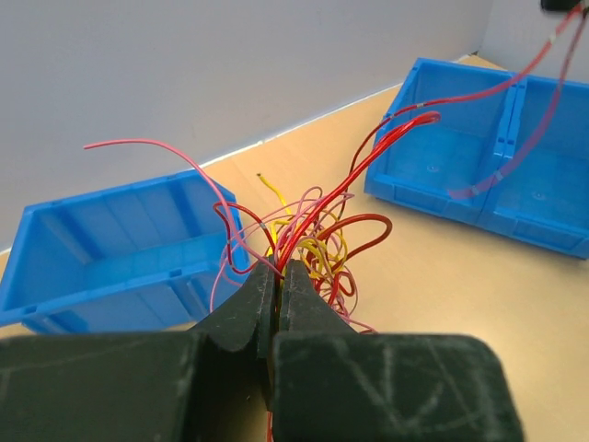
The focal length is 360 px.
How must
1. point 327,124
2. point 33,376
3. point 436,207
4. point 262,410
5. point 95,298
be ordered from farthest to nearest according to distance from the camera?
point 327,124 → point 436,207 → point 95,298 → point 262,410 → point 33,376

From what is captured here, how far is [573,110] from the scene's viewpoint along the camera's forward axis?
1.691ft

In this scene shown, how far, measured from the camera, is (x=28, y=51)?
392 millimetres

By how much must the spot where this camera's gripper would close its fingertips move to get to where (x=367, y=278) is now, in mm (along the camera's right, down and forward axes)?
(94, 49, 302)

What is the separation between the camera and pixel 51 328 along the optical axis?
0.345 m

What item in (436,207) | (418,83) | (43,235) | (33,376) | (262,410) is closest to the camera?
(33,376)

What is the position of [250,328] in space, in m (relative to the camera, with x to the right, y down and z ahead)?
(-0.010, 0.022, 0.079)

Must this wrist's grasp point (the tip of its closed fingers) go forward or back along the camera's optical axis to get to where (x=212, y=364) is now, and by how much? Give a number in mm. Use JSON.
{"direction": "back", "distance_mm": 107}

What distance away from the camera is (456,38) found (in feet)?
2.449

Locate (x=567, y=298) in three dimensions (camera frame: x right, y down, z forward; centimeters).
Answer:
(31.6, 8.5, 41.6)

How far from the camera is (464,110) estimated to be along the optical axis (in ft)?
1.926

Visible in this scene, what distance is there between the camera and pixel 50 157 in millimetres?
477

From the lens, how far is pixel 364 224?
506 millimetres

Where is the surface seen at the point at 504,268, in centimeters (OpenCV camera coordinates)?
(26.0, 5.3, 44.8)

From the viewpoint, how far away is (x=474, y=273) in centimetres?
44.6

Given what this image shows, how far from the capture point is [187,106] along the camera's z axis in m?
0.534

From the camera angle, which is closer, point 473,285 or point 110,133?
point 473,285

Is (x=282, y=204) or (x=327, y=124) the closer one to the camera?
(x=282, y=204)

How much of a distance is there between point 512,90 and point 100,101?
1.833 feet

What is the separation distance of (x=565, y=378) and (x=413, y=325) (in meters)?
0.154

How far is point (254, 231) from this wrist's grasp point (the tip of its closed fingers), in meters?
0.365

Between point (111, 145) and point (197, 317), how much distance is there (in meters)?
0.286

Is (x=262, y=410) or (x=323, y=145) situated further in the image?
(x=323, y=145)

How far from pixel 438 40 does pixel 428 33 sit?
0.043 metres

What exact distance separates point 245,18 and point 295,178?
23.6 centimetres

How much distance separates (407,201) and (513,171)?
0.198 m

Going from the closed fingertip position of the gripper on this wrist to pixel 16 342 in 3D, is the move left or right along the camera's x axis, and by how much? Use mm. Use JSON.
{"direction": "left", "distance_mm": 21}
